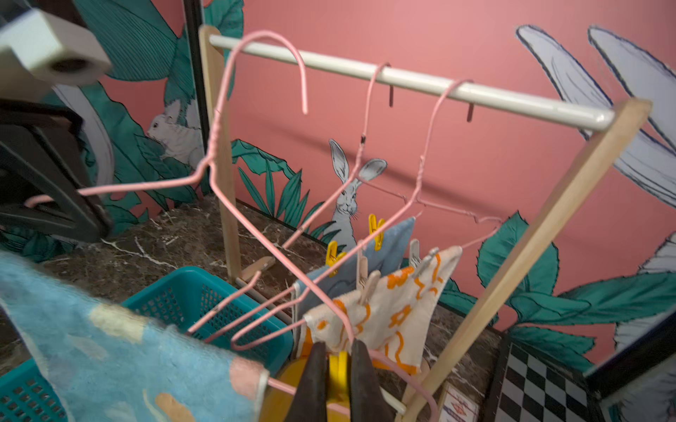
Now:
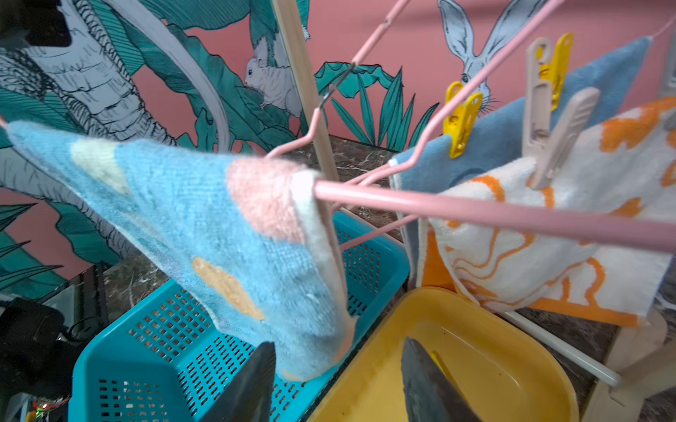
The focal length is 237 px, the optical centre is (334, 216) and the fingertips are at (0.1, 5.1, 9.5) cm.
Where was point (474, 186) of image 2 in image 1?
[332, 306]
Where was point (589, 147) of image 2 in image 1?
[383, 287]
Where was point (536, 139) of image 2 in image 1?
[361, 281]
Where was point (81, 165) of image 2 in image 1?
[90, 320]
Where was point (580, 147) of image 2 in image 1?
[379, 287]
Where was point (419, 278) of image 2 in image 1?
[299, 351]
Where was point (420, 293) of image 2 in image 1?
[298, 362]
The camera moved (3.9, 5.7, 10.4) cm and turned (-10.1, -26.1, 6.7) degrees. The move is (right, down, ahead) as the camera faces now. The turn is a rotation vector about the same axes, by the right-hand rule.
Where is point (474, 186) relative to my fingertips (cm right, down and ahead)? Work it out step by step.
In image 1: (332, 306)
Lens distortion: small, but non-square pixels can throw off triangulation
Depth by eye ≈ 14.7 cm
Right of the camera = (x − centre x) × depth / focal length = (474 − 334) × 14.7 / 237 = 8.7 cm
Down from the camera = (y − centre y) × depth / focal length = (186 − 216) × 14.7 / 237 = -1.9 cm
Offset = (right, down, depth) − fingertips = (8.7, -1.9, 14.7) − (0.1, 5.1, 9.5) = (8.6, -7.0, 5.2) cm
Would closing now pinch that exact spot? no
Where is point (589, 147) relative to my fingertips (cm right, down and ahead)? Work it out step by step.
In image 1: (383, 287)
Lens distortion: small, but non-square pixels can throw off triangulation
Depth by eye ≈ 14.2 cm
Right of the camera ≈ 15.3 cm
Down from the camera ≈ -3.9 cm
Offset = (right, down, depth) − fingertips = (15.3, -3.9, 14.2) − (0.1, 5.1, 9.5) = (15.2, -9.0, 4.7) cm
Would closing now pinch that exact spot? no
